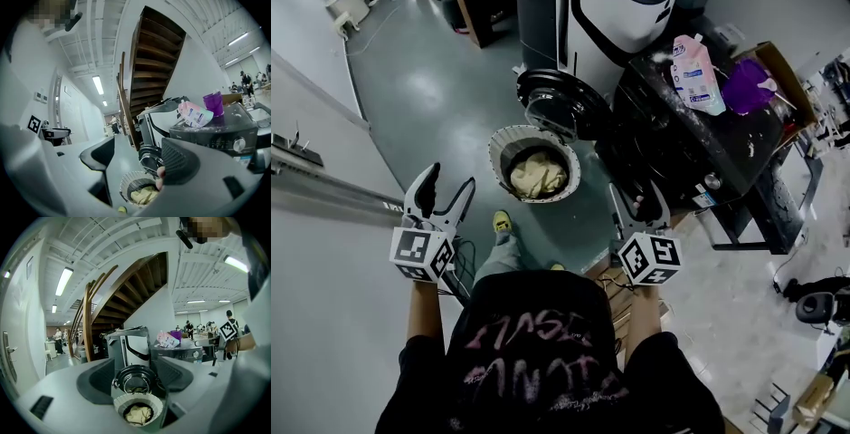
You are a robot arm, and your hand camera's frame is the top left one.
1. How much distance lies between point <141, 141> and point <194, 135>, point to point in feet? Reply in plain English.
That's roughly 5.9 feet.
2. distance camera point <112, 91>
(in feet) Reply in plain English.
Maybe 10.1 feet.
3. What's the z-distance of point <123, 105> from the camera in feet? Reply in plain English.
Looks like 5.7 feet.
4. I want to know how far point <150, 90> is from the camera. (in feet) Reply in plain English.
The camera is 6.0 feet from point <150, 90>.
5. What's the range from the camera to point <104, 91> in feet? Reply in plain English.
Roughly 9.4 feet.
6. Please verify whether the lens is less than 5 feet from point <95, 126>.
no
